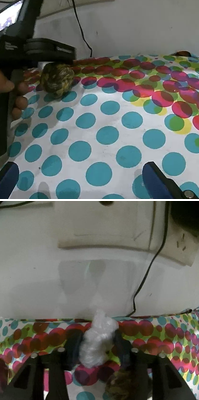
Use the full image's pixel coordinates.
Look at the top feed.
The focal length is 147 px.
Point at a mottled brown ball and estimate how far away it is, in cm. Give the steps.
Position in the image: (57, 80)
Edges: (40, 76), (73, 84)
Span in pixels = sqrt((73 - 40)^2 + (84 - 76)^2) = 34 px
Physical span: about 5.0 cm
Distance = focal length * physical span / span in pixels = 147 * 5.0 / 34 = 21.6 cm
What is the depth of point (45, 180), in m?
0.140
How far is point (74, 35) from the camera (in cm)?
26.0
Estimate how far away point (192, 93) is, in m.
0.155
